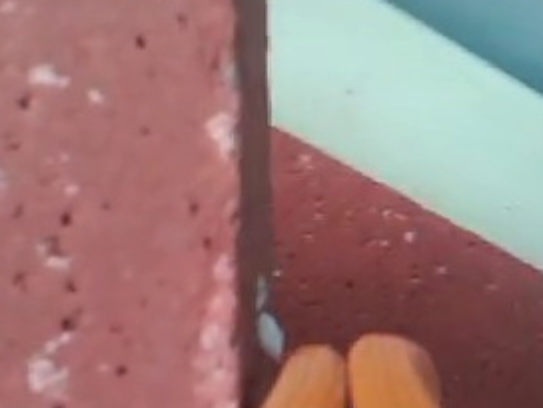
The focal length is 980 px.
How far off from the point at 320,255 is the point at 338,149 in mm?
66

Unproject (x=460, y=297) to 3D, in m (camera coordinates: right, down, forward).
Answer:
(0.056, 0.028, 0.289)

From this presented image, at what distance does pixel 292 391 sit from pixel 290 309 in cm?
18.1

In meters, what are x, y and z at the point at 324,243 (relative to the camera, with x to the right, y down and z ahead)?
(0.015, 0.011, 0.287)

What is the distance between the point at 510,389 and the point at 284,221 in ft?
0.270

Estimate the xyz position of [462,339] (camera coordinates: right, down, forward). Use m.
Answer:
(0.056, 0.040, 0.287)

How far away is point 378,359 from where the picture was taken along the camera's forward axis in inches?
4.37

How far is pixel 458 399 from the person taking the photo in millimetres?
284

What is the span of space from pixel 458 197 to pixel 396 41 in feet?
0.199

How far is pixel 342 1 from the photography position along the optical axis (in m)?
0.352

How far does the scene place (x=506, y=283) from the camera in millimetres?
291

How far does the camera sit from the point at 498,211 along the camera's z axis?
34.5cm

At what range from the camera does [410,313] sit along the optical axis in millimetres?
287

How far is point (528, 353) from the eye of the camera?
289mm

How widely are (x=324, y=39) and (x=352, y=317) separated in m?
0.111

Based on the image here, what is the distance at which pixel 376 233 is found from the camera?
0.948 feet

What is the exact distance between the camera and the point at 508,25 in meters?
0.412

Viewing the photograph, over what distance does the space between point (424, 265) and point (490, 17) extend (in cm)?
16.6
